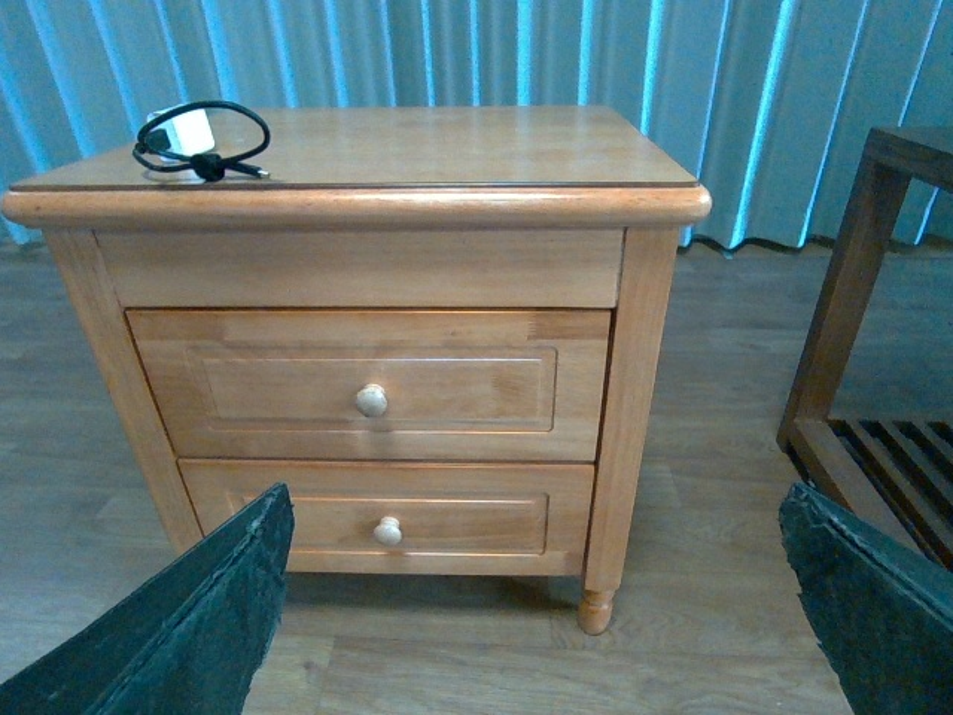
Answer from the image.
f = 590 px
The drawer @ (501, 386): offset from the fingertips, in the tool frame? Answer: right by 0.4 inches, then down by 7.2 inches, then forward by 12.8 inches
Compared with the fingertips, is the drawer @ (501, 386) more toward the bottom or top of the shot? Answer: top
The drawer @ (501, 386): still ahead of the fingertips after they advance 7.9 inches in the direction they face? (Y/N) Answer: Y
